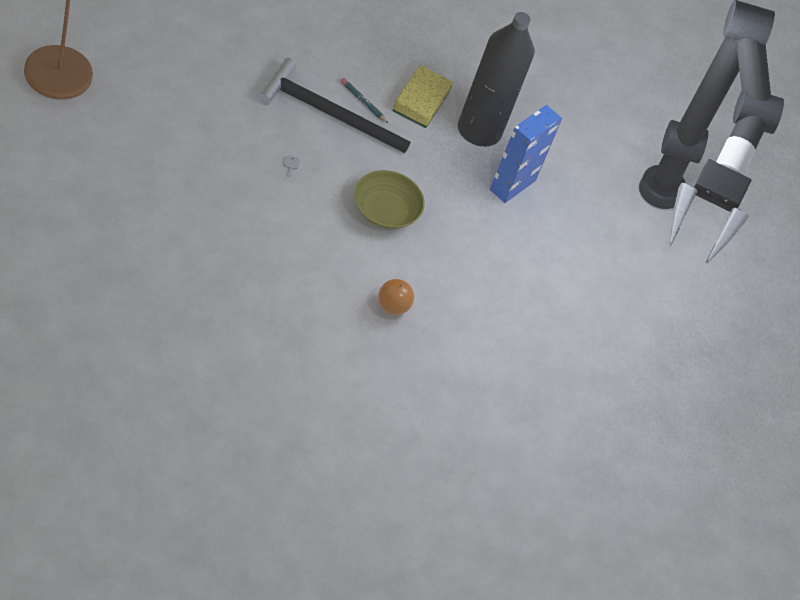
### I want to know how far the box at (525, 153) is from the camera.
4.34 m

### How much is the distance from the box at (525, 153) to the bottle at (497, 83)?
0.15 m

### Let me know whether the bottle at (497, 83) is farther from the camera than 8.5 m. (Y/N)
N

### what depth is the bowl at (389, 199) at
4.39 m

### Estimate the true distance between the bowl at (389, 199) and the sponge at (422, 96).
0.25 m

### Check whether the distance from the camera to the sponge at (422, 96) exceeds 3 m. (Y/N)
Y

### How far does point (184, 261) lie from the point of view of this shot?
4.21 m

